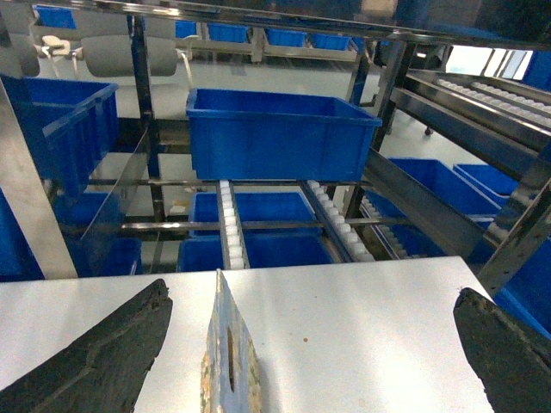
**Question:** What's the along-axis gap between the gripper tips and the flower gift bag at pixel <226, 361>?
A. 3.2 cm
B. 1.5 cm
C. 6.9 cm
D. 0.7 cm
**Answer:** C

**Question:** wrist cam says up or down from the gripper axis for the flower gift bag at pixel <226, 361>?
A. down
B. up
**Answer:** A

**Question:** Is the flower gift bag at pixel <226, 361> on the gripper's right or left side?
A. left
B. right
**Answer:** A

